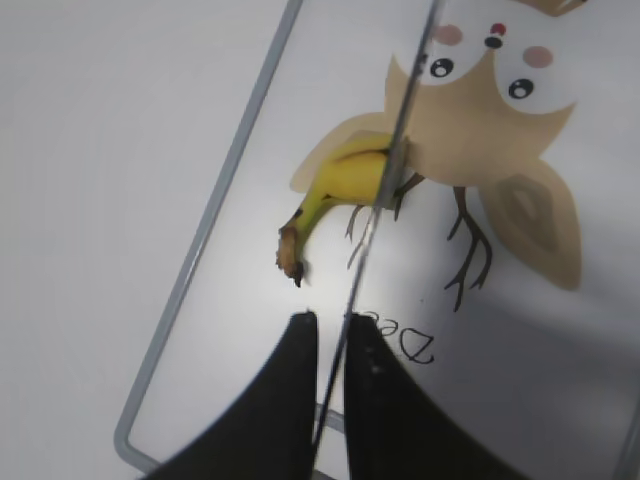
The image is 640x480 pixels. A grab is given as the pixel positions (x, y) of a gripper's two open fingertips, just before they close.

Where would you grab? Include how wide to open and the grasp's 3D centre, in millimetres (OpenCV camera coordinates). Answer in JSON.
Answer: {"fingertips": [[312, 133], [383, 251]], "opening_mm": 71, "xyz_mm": [12, -17, 245]}

